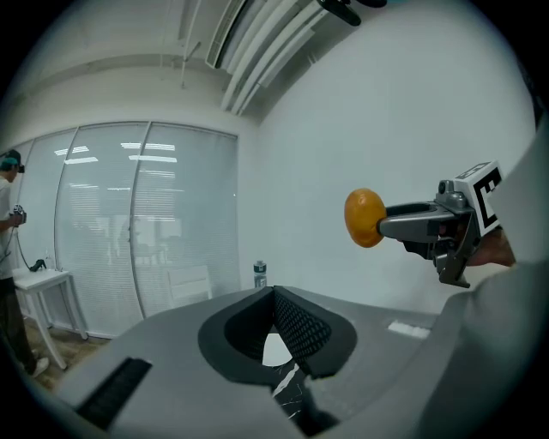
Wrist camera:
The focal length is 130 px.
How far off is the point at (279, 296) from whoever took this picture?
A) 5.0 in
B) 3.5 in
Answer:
B
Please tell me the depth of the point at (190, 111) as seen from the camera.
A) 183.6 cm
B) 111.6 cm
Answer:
B
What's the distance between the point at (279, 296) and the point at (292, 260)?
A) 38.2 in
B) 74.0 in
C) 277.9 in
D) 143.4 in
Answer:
A
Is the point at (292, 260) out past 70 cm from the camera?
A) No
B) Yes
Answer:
B
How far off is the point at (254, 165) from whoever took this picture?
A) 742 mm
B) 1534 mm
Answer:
B
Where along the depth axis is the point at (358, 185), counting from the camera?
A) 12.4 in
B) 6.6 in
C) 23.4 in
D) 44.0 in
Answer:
C
